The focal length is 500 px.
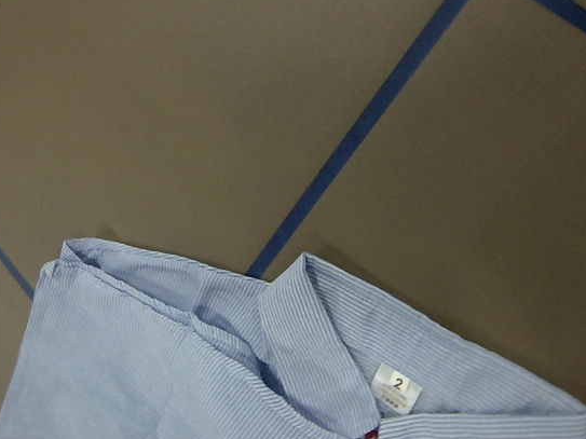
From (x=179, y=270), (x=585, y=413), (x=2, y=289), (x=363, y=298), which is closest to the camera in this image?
(x=585, y=413)

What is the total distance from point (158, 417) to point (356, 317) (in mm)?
180

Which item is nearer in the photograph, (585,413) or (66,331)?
(585,413)

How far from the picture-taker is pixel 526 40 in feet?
0.78

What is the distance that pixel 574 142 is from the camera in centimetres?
23.5

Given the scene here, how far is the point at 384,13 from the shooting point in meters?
0.27

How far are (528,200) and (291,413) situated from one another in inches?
7.40

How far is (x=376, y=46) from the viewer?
27.1cm

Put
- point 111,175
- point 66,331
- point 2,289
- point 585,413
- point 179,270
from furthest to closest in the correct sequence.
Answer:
point 2,289 → point 66,331 → point 111,175 → point 179,270 → point 585,413

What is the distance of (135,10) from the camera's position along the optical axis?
1.129 feet

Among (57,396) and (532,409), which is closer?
(532,409)

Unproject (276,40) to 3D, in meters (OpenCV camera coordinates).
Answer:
(-0.010, -0.107, 0.298)

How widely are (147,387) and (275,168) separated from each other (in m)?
0.20

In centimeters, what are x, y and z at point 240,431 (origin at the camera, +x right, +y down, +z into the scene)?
(-3.5, 14.0, 32.8)

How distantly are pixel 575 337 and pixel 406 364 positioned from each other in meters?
0.09

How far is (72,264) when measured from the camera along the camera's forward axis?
0.40 metres

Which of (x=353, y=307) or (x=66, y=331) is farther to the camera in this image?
(x=66, y=331)

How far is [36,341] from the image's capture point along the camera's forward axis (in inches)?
17.08

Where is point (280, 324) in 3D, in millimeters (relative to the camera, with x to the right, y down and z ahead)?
(-8, 66, 315)

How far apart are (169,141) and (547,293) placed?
0.25 meters

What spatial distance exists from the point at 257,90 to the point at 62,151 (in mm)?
185

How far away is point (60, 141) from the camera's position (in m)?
0.39

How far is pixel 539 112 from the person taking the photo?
240 mm
